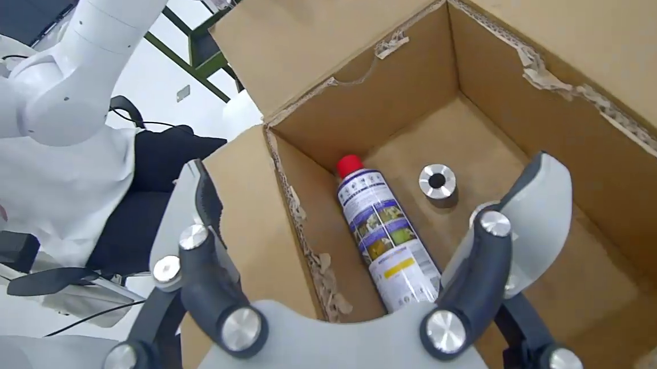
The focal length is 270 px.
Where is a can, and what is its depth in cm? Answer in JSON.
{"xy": [382, 236], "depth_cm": 27.3}
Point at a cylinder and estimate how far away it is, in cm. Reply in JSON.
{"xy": [436, 186], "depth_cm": 30.3}
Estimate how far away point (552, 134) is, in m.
0.231
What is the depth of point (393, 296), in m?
0.249
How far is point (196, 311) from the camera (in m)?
0.064
